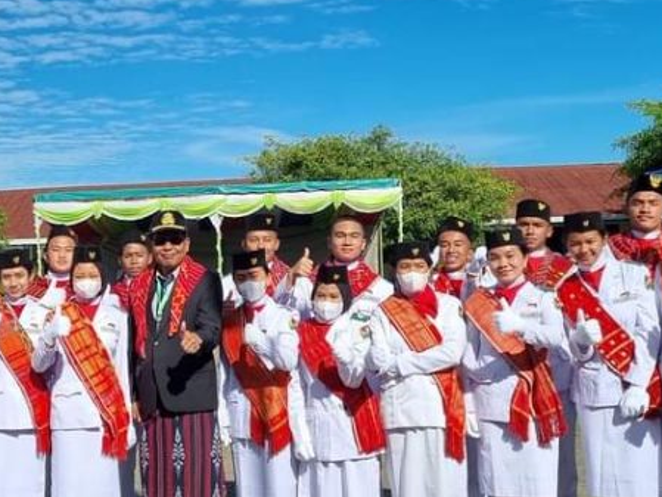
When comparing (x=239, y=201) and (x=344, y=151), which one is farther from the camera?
(x=344, y=151)

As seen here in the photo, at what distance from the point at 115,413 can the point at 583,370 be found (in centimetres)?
232

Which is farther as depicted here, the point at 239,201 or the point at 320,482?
the point at 239,201

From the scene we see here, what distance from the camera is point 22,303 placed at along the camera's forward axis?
18.9ft

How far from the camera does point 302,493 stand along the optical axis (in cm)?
550

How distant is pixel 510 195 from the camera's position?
37440 millimetres

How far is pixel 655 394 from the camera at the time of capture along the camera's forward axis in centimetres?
521

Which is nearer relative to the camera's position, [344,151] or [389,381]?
[389,381]

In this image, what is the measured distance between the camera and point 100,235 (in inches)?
1088

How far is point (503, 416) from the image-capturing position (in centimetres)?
534

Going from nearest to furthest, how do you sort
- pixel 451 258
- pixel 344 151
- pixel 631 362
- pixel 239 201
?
pixel 631 362 → pixel 451 258 → pixel 239 201 → pixel 344 151

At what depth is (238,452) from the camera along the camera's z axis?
18.4ft

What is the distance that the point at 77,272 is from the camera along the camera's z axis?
563 centimetres

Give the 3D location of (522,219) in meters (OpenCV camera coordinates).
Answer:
(0.99, -0.16, 5.81)

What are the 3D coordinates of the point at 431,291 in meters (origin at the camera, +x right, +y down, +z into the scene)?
(0.48, 0.21, 5.41)

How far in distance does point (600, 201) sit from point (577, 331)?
36.3 meters

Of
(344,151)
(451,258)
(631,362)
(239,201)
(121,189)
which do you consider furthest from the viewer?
(344,151)

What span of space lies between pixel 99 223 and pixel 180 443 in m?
21.1

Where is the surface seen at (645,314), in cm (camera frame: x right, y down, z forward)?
(143, 30, 520)

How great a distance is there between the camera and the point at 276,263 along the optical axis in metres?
6.25

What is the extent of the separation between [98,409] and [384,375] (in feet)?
4.87

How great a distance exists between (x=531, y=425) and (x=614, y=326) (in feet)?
1.96

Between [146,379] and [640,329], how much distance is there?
8.00 feet
